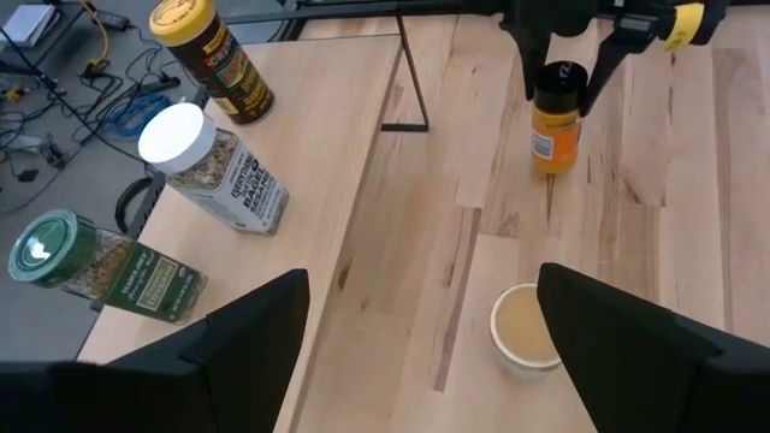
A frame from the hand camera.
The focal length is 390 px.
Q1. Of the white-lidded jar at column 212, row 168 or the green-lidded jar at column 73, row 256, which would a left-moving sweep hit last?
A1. the green-lidded jar

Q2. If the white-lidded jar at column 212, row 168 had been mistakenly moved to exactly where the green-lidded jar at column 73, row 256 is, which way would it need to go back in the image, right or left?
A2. right

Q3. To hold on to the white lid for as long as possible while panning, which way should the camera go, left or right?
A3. left

